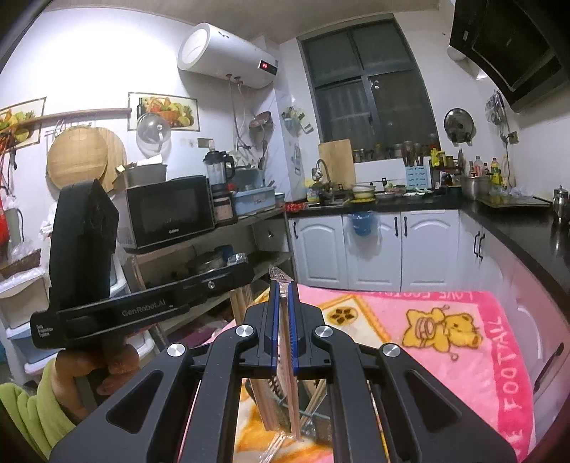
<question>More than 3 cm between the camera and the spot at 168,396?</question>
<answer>Yes.</answer>
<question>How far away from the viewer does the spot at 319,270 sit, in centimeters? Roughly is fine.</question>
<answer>167</answer>
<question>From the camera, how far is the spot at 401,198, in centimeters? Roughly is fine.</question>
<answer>133</answer>
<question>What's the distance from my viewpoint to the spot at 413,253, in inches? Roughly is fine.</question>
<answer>49</answer>
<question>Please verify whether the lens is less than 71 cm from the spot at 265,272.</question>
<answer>No.</answer>
